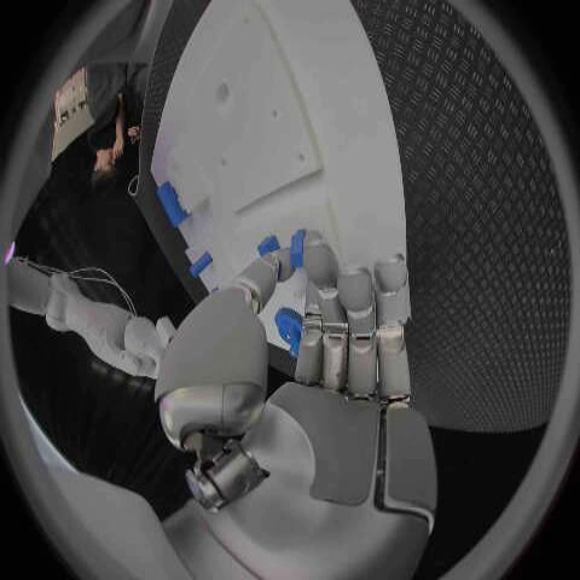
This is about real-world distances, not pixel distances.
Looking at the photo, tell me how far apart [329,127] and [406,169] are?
0.053m

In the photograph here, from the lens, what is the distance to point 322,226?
0.396 ft

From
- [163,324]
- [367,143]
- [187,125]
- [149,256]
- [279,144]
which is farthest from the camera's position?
[149,256]

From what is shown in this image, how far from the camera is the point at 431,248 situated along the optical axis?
93 mm

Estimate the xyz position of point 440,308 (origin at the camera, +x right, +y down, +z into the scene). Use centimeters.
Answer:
(12.9, 1.3, 10.9)

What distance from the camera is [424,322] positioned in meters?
0.126

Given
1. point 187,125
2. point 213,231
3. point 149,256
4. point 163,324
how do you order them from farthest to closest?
point 149,256 → point 163,324 → point 213,231 → point 187,125

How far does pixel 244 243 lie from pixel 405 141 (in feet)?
0.560

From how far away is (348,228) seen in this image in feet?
0.388

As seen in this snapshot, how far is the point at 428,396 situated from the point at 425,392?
0.046ft

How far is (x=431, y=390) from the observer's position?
0.166m

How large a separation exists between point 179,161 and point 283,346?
29.8 cm

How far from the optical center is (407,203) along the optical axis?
8.9cm

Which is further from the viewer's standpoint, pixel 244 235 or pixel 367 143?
pixel 244 235

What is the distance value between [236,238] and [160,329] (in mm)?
281

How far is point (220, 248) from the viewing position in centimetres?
22.7

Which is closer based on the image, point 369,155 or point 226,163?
point 369,155

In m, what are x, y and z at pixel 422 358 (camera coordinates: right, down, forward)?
(0.149, 0.062, 0.149)

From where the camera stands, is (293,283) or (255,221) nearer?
(255,221)

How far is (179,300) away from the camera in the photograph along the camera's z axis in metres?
0.587

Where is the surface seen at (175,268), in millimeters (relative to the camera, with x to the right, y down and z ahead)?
(-431, -65, 521)

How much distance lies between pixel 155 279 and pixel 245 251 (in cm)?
57.0

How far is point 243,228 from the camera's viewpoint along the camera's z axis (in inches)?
6.76
